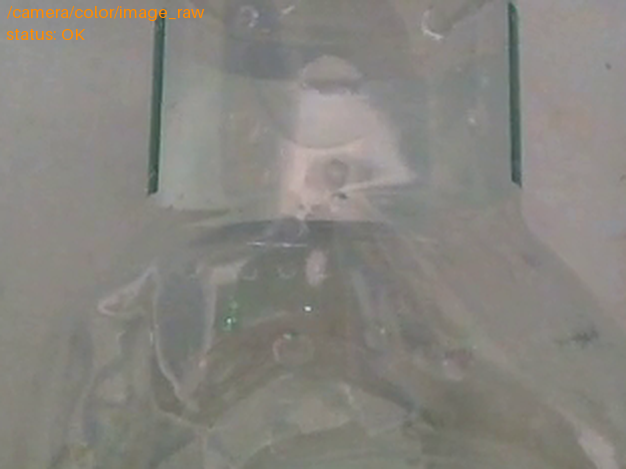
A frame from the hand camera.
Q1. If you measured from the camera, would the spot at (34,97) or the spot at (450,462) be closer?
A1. spot at (450,462)

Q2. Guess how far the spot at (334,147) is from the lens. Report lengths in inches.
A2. 3.7

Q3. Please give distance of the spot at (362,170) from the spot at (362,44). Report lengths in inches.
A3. 0.6

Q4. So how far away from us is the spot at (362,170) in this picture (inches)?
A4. 3.7

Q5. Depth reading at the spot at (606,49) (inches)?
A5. 4.8

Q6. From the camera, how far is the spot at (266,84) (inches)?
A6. 3.8

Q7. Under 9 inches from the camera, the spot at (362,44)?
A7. yep

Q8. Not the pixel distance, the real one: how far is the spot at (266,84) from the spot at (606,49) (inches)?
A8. 2.3

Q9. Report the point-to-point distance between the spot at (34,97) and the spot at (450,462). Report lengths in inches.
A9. 3.2

